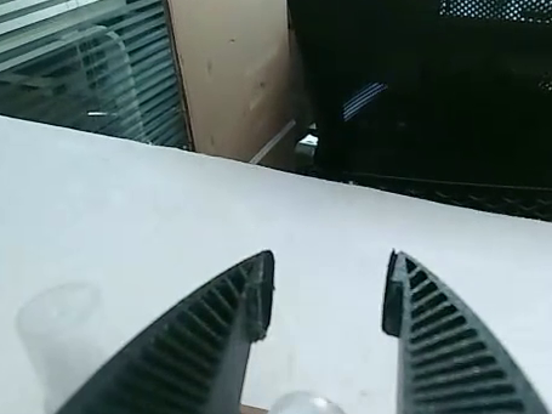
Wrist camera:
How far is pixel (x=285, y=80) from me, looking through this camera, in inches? Roughly 56in from the viewpoint.
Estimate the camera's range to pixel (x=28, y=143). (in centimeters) It's roughly 58cm from the lens.
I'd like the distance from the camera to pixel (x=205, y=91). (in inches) 46in or so.
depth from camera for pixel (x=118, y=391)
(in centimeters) It's 9cm away.
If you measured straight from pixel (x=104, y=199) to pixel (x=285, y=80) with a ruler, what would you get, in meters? It comes to 1.02m.
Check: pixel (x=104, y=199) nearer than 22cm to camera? No.
